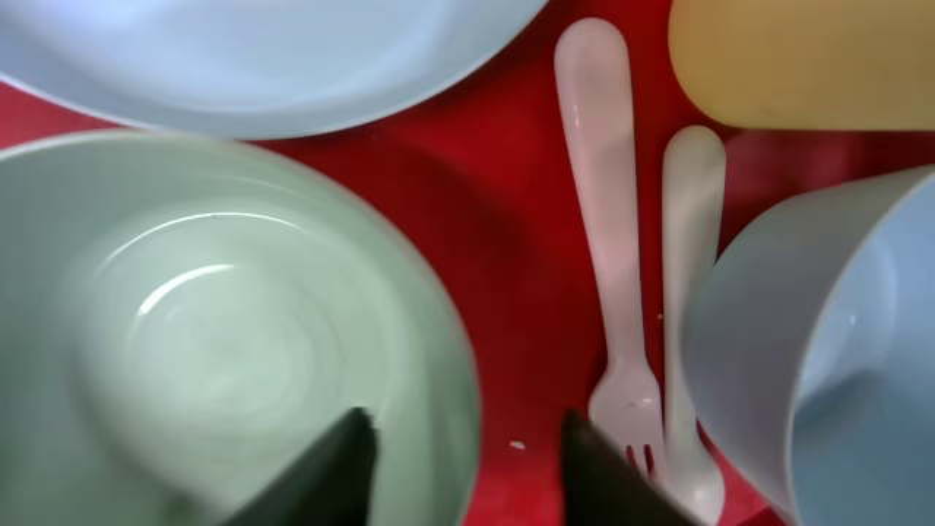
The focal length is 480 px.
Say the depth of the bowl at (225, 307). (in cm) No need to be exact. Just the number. 13
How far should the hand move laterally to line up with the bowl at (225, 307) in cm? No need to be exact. 7 left
